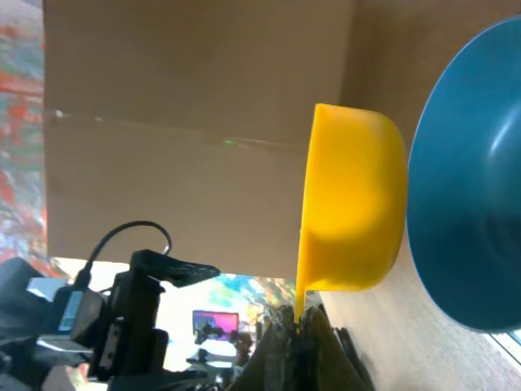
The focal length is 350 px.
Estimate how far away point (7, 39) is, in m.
2.036
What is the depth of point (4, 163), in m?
2.185
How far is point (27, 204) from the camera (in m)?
2.255
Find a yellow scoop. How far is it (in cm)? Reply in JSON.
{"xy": [354, 202], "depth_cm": 9.6}
